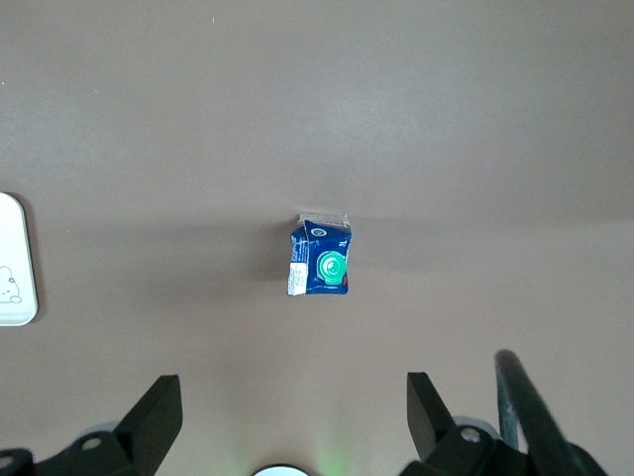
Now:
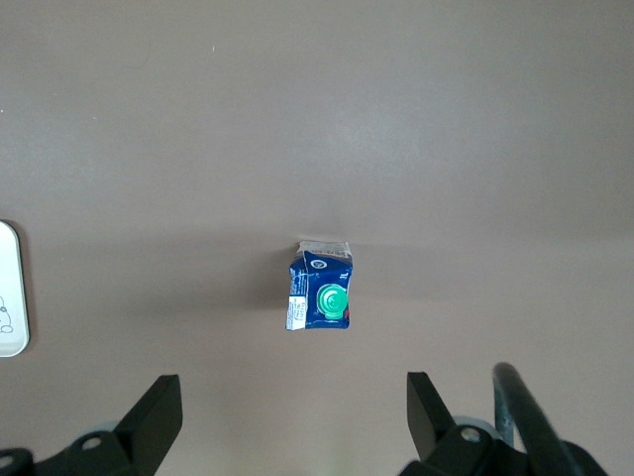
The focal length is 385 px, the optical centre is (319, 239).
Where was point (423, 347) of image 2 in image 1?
[419, 317]
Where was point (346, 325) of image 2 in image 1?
[345, 291]
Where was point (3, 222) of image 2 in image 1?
[8, 195]
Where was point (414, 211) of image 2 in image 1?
[412, 184]
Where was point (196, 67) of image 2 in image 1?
[196, 40]
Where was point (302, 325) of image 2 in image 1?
[303, 291]
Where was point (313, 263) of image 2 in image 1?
[313, 231]
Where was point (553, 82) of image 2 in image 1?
[551, 55]
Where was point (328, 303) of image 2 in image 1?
[328, 270]
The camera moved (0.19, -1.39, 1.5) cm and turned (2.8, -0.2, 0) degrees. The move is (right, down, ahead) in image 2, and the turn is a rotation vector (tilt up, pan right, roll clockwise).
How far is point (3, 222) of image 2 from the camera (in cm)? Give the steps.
Match in image 1: (8, 195)
Lens distortion: small
With the camera's turn undone = (8, 195) rotated by (-2.8, 0.2, 0) degrees = (12, 214)
Disparity in x = 12 - 3 = 9 px, too small to triangulate
Estimated depth ≈ 58.2 cm
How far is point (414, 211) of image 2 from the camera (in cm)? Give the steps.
Match in image 1: (412, 184)
Lens distortion: small
With the camera's turn undone = (412, 184) rotated by (-2.8, 0.2, 0) degrees = (413, 203)
Disparity in y = 203 - 211 = -8 px, too small to triangulate
Estimated depth ≈ 58.8 cm
